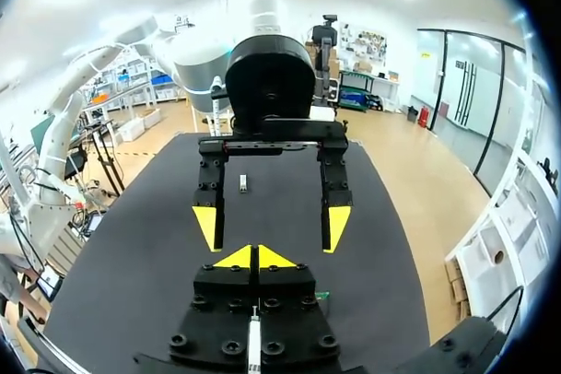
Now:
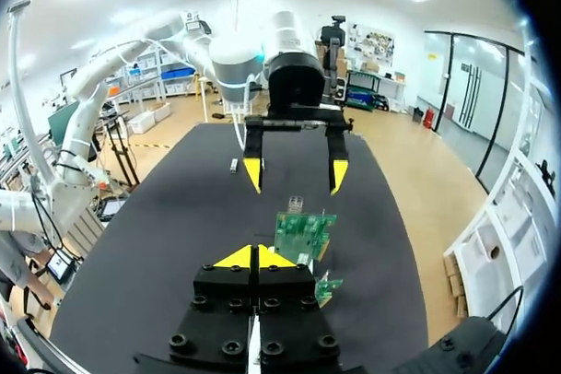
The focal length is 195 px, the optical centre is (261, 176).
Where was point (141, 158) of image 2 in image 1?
[129, 168]
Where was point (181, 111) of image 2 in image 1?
[171, 116]
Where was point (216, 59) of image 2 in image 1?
[176, 60]
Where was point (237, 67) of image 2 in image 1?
[203, 68]
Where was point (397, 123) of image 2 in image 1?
[392, 123]
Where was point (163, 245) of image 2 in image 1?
[132, 283]
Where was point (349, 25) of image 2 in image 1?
[341, 25]
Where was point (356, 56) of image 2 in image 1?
[349, 56]
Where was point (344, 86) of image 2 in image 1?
[336, 87]
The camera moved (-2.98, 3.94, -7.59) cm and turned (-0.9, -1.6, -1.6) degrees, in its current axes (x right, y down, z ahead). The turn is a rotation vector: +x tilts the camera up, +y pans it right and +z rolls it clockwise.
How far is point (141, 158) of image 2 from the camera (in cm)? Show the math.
Same point in image 1: (129, 168)
Lens distortion: too large to triangulate
Depth ≈ 207.1 cm
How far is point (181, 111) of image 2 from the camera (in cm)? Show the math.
Same point in image 1: (171, 116)
Lens distortion: too large to triangulate
Depth ≈ 334.4 cm
